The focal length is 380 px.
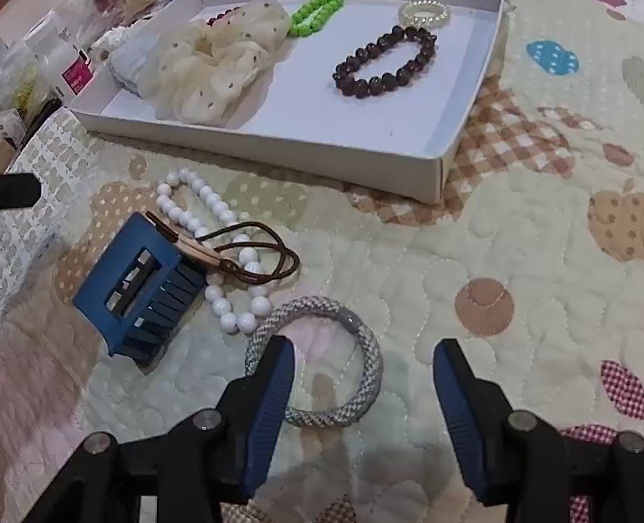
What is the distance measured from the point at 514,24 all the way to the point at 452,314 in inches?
9.37

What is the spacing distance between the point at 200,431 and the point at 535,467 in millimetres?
70

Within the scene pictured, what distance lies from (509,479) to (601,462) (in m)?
0.025

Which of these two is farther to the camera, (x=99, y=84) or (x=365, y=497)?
(x=99, y=84)

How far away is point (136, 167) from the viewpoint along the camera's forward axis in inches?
10.08

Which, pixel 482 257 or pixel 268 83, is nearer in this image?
pixel 482 257

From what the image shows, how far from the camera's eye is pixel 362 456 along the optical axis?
0.139m

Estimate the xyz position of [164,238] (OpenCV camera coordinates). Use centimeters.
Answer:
(-8.0, -1.1, 18.1)

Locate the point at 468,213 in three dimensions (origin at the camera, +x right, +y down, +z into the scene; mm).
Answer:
(70, -23, 172)

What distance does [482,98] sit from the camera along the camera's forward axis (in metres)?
0.200

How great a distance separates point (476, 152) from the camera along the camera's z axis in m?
0.185

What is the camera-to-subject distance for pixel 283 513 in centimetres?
13.5

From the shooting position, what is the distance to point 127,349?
0.540 ft

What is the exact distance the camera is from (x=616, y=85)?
181 millimetres

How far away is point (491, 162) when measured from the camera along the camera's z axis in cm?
18.0

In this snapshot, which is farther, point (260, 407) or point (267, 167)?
point (267, 167)

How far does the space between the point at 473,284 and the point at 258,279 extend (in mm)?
97

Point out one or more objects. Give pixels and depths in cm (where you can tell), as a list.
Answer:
- cream scrunchie (208, 53): 24.9 cm
- white bead bracelet (215, 228)
- pearl ring (425, 12)
- silver-grey bangle (324, 362)
- brown hair tie (258, 259)
- green bracelet (314, 9)
